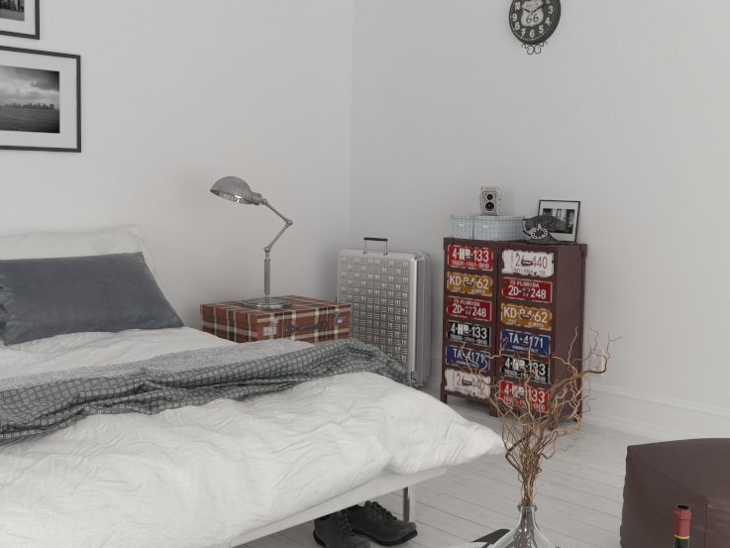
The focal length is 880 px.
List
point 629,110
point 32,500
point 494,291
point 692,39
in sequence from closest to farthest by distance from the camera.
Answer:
point 32,500
point 692,39
point 629,110
point 494,291

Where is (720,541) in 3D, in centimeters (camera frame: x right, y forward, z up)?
(100, 247, -75)

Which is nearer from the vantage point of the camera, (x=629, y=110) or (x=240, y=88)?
(x=629, y=110)

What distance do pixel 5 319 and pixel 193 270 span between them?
57.3 inches

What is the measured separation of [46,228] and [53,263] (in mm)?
527

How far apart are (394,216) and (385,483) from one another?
110 inches

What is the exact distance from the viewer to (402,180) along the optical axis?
545 cm

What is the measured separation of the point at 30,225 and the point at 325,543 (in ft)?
7.65

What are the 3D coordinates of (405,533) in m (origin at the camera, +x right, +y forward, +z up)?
(0.14, 2.98, -0.87)

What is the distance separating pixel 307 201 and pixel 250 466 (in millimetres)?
3218

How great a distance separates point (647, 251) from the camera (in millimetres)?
4286

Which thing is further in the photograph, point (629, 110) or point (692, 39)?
point (629, 110)

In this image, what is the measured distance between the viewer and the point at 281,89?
5.33 meters

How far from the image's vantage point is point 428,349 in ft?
17.3

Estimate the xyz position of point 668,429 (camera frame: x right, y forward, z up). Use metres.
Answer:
(1.47, 4.26, -0.76)

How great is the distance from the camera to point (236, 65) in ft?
16.7

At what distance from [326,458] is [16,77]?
8.77ft

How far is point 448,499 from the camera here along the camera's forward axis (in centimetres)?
346

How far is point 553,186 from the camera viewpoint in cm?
465

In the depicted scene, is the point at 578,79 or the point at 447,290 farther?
the point at 447,290

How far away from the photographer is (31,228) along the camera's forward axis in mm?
4347

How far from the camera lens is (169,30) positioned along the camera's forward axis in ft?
15.6

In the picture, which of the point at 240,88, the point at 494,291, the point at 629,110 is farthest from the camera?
the point at 240,88
